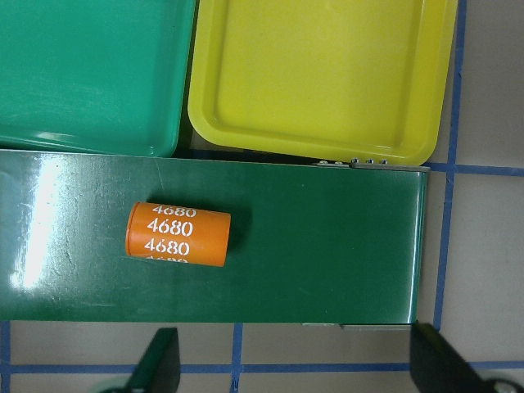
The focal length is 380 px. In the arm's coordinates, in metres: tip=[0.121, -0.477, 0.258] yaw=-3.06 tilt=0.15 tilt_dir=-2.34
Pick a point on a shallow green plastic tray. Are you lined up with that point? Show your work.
Shallow green plastic tray: pixel (93, 69)
Going straight down, the gripper lands at: (253, 257)
Error right in the image ≈ -0.154 m
Error up in the image ≈ 0.190 m
Image right, in the arm's axes = (cos(yaw), sin(yaw)) = (cos(-3.06), sin(-3.06)) = (-0.997, -0.082)
Image up, in the arm's axes = (-sin(yaw), cos(yaw)) = (0.082, -0.997)
Move = error right × image right + error up × image up = -0.154 × (-0.997, -0.082) + 0.190 × (0.082, -0.997) = (0.169, -0.177) m
Goal = tip + move = (0.121, -0.477) + (0.169, -0.177) = (0.290, -0.654) m
Length of the move = √(0.169² + (-0.177)²) = 0.245 m
Lined up (within 0.02 m)? 0.245 ≥ 0.02, so no
